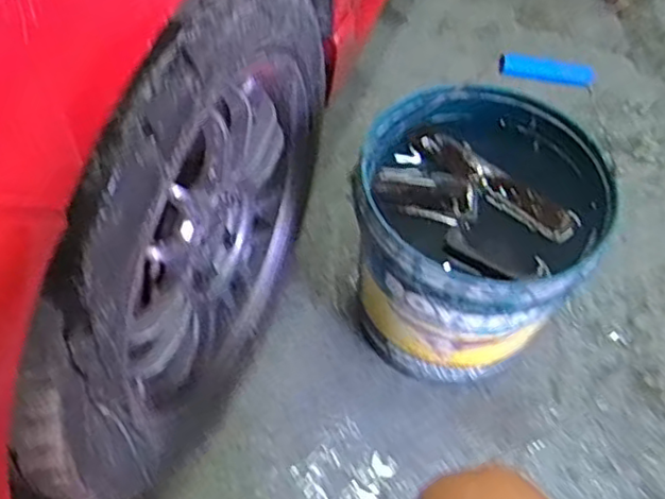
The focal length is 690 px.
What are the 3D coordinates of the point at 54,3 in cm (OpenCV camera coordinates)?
(-15.3, -13.5, 38.2)

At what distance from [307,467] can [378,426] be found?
115 millimetres

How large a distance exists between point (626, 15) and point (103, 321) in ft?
4.98

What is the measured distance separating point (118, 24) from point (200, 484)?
0.67 metres

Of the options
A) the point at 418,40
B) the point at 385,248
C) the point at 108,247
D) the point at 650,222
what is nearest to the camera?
the point at 108,247

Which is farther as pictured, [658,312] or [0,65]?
[658,312]

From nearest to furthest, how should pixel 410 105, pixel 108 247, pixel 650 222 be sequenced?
pixel 108 247, pixel 410 105, pixel 650 222

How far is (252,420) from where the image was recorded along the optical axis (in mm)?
978

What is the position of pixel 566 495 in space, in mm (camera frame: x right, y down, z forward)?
(315, 331, 933)

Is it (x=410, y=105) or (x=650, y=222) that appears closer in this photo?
(x=410, y=105)

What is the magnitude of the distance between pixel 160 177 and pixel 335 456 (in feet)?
1.82

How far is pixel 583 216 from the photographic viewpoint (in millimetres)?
834

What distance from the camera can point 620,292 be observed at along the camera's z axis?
44.27 inches

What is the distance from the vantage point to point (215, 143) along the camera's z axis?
2.247ft

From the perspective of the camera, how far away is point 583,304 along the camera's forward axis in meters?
1.10

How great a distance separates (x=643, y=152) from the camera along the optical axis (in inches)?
51.64

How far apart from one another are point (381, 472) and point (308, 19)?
59.6 centimetres

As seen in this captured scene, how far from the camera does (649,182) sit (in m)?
1.27

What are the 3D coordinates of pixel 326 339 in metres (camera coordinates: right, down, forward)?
(-0.009, 0.135, 1.044)

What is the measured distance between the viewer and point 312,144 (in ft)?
3.18

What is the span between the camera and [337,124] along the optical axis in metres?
1.33

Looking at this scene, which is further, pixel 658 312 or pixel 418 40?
pixel 418 40

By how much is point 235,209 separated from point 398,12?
35.98 inches
